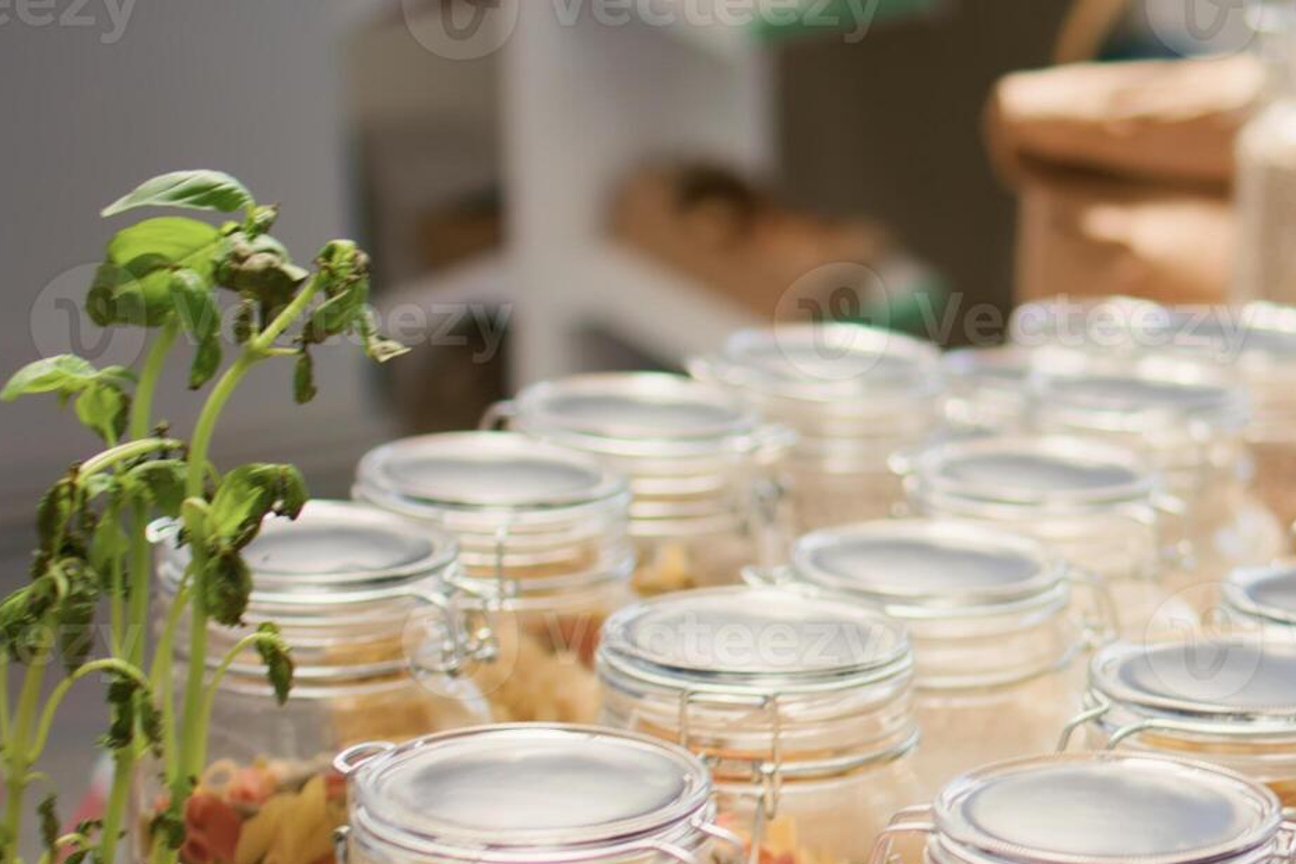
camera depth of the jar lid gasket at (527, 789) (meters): 1.04
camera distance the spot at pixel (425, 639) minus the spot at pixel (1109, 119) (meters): -0.80
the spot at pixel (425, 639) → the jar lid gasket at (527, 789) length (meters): 0.13
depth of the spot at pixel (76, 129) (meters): 2.22
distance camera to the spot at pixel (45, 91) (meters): 2.20
